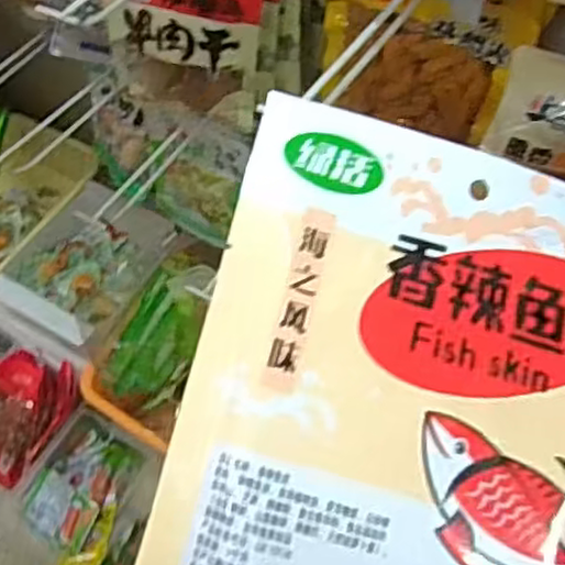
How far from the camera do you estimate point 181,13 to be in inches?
26.85

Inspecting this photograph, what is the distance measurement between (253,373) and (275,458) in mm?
28

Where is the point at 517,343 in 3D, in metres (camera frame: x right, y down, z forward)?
(0.085, 0.020, 0.284)

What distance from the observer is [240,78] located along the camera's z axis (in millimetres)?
740

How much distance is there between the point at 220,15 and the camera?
0.67m

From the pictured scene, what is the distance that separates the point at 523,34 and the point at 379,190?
39.2 cm

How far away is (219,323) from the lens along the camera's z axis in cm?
26.5

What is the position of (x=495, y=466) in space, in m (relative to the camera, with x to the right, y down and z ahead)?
(0.074, 0.062, 0.279)

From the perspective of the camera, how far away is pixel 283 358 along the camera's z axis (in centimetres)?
26.4

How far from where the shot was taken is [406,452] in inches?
10.66

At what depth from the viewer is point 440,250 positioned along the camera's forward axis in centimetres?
28.1

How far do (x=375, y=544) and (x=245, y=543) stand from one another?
4.4 cm

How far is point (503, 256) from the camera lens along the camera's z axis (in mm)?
286

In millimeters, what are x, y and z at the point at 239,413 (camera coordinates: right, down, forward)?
(-15, 43, 263)

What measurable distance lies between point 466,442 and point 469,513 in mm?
23

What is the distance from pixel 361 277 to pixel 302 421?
0.176 feet

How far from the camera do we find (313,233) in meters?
0.27
